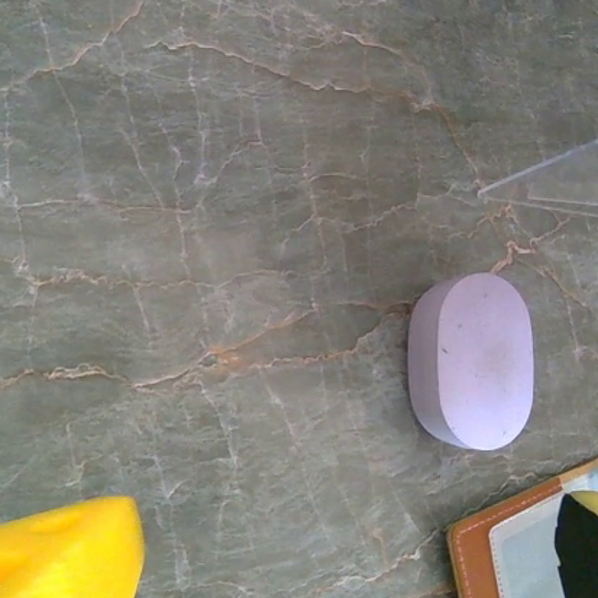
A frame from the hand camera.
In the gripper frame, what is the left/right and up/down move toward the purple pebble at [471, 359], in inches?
Right 1.6 inches and down 0.9 inches

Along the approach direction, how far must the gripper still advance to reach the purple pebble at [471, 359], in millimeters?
~91 millimeters

